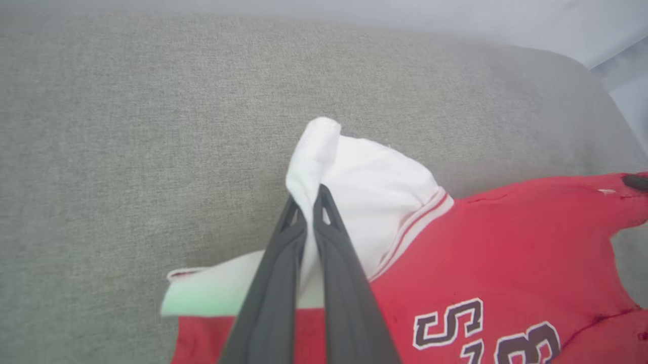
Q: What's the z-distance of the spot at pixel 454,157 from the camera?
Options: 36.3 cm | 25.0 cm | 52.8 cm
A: 25.0 cm
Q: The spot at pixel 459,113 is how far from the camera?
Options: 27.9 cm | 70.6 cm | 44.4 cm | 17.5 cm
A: 27.9 cm
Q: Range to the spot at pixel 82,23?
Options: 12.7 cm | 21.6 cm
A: 21.6 cm
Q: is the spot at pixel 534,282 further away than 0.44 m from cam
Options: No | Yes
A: No
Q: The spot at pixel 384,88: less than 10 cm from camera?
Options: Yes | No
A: No
